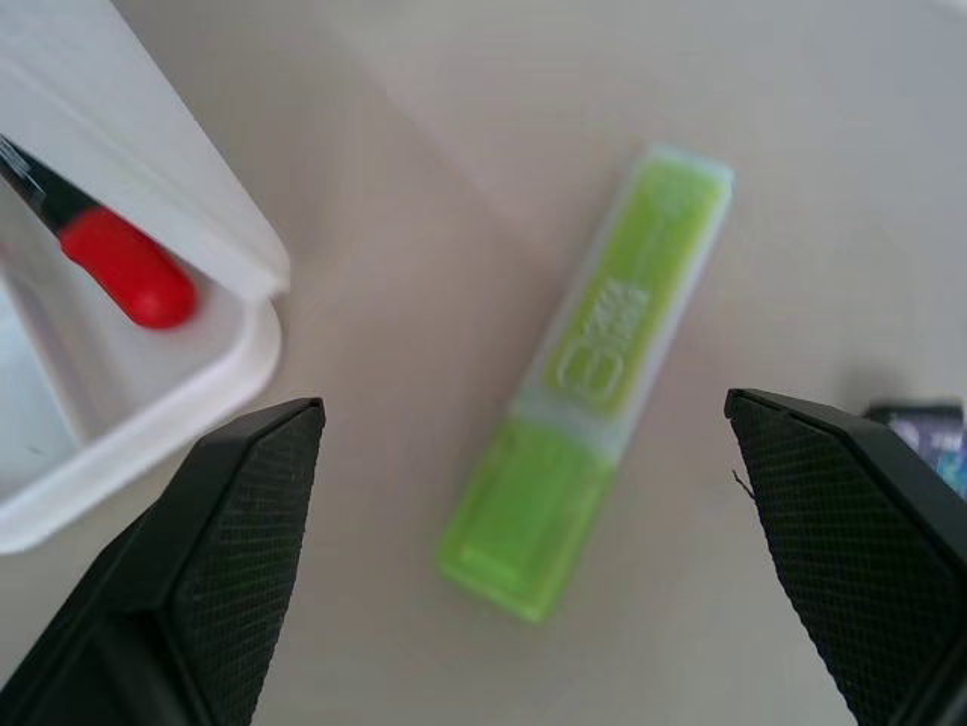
Operator: Could you estimate how far the highlighter is from the camera?
A. 14.9 cm
B. 22.1 cm
Robot: A
Operator: Width of the highlighter please.
A. 3.0 cm
B. 1.6 cm
Robot: A
